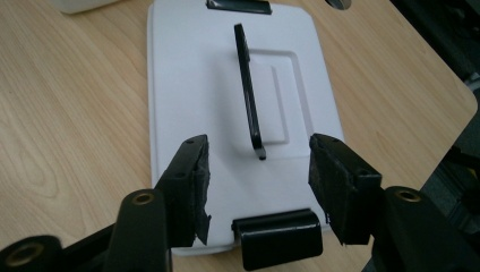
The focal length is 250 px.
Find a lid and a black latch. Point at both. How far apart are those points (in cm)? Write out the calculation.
Lid: pixel (198, 85), depth ≈ 21.1 cm
Black latch: pixel (277, 235), depth ≈ 17.7 cm
Gap across the image ≈ 13.1 cm
Depth gap = 21.1 − 17.7 = 3.4 cm
Distance = √(gap across the image² + depth gap²) = √(13.1² + 3.4²) = 13.5 cm
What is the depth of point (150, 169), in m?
0.206
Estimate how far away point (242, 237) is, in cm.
17.2
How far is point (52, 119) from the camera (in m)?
0.197
